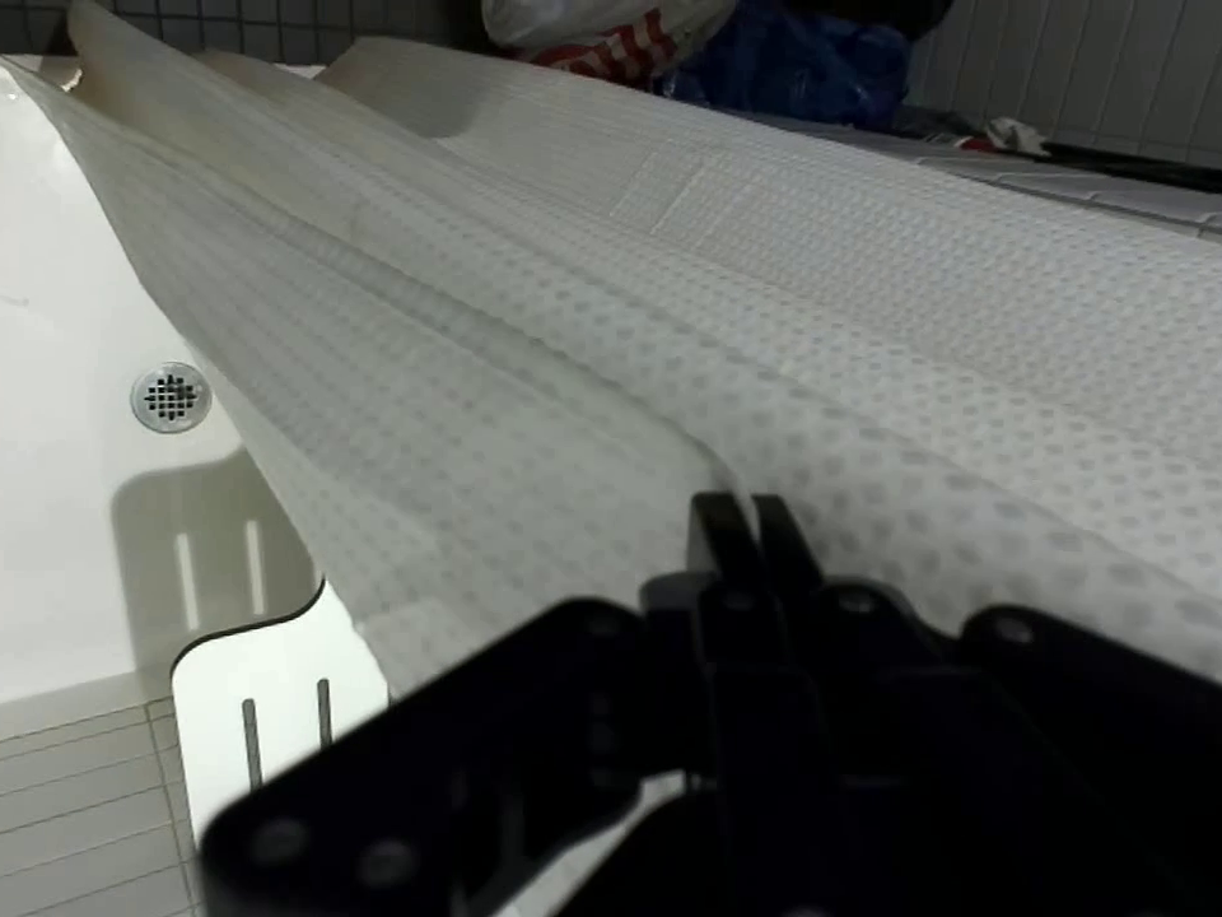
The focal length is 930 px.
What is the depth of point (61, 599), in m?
1.461
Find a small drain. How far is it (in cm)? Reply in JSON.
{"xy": [169, 390], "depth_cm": 143.3}
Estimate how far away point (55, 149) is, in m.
1.238
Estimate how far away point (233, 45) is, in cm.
128.3
